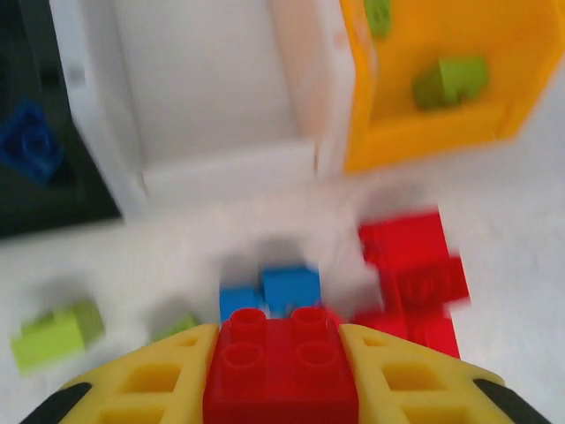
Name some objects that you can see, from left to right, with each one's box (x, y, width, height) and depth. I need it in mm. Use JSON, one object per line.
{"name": "blue toy brick", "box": [0, 101, 64, 85], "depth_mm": 181}
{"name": "green toy brick", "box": [11, 300, 93, 74], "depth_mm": 172}
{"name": "white box", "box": [50, 0, 305, 216], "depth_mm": 215}
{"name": "green toy brick", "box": [152, 314, 48, 29], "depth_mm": 191}
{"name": "blue toy brick", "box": [220, 285, 43, 37], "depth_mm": 186}
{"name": "blue toy brick", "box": [262, 266, 59, 51], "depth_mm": 191}
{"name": "orange box", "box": [341, 0, 224, 171], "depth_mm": 194}
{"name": "green toy brick", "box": [365, 0, 27, 38], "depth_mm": 229}
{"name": "green toy brick", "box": [413, 57, 76, 53], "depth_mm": 212}

